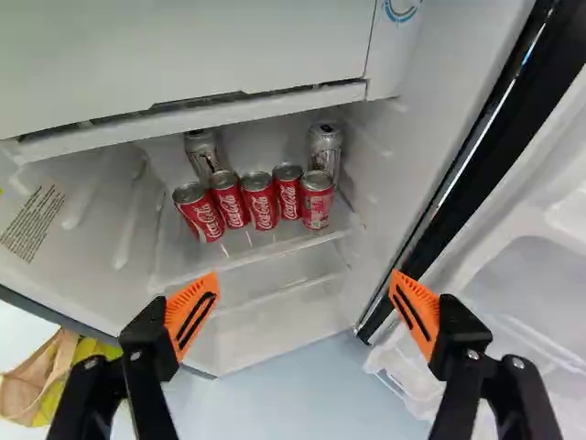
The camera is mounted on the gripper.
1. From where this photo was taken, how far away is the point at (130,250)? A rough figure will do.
33 cm
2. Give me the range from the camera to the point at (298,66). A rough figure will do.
20 cm
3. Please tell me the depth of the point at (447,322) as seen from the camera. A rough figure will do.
11 cm
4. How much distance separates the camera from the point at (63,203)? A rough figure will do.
23 cm
